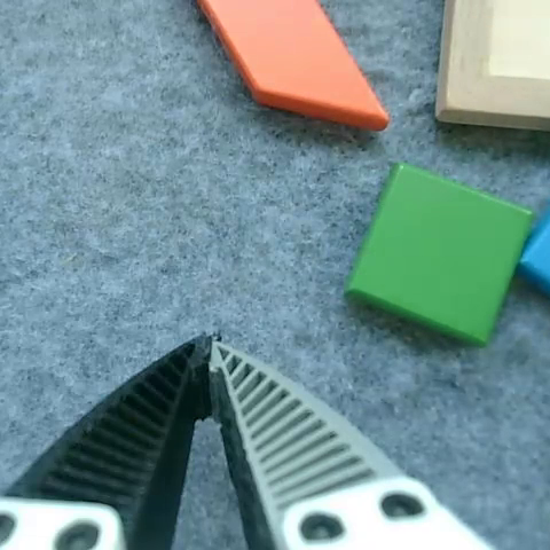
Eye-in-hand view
Input: Could you tell me whether the green square at (x=440, y=251) would fit into a gap 0.023 m wide?
[a] No
[b] Yes
Output: a
Input: Where along the depth axis is the orange parallelogram at (x=296, y=63), counting from the camera?
[a] 0.131 m
[b] 0.030 m
[c] 0.063 m
Output: a
